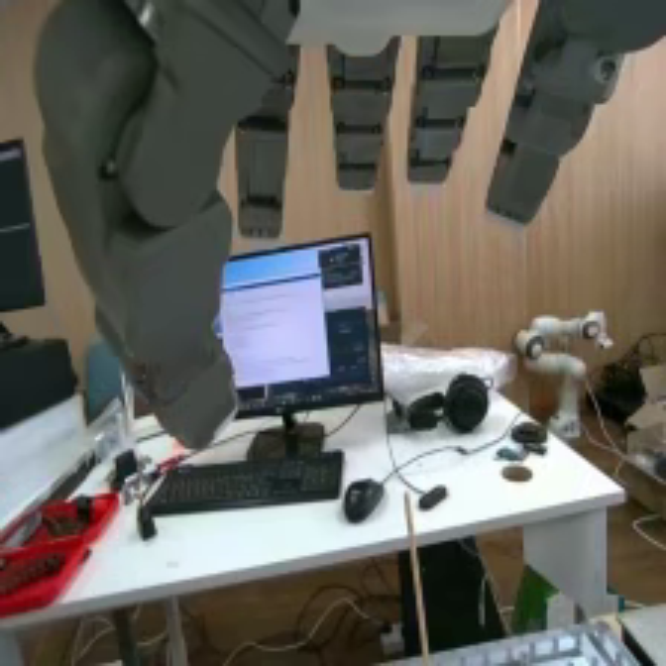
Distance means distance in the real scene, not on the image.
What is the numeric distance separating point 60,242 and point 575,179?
3.442 m

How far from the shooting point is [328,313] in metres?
1.052

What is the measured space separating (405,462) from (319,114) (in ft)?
7.284

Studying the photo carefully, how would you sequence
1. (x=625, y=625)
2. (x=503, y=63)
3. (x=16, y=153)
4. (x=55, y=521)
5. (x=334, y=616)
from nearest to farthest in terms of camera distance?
(x=625, y=625)
(x=55, y=521)
(x=16, y=153)
(x=334, y=616)
(x=503, y=63)

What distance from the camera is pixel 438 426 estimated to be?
1.075m

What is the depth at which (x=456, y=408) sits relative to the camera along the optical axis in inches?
40.07

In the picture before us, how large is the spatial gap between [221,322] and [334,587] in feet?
3.736

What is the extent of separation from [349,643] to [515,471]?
1.004 m

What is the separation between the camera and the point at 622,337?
2.863 metres

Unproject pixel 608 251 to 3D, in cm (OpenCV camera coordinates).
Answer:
(186.0, -41.7, 277.7)

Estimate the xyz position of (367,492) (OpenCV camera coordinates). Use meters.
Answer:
(0.058, 0.235, 0.790)

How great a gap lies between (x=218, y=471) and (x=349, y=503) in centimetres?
37.6

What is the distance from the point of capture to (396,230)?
2588 millimetres

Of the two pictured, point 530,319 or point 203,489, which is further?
point 530,319

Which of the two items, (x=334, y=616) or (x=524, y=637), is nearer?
(x=524, y=637)

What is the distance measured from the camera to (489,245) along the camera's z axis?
2.638 meters

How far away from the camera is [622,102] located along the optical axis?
8.762ft

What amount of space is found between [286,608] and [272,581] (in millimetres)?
168

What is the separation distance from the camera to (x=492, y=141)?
2.572 m

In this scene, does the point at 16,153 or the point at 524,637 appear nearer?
the point at 524,637

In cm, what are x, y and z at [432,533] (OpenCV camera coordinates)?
(16.9, 27.1, 72.2)

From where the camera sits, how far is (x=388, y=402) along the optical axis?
125.1 cm

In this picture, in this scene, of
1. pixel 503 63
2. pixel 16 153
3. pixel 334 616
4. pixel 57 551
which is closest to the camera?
pixel 57 551
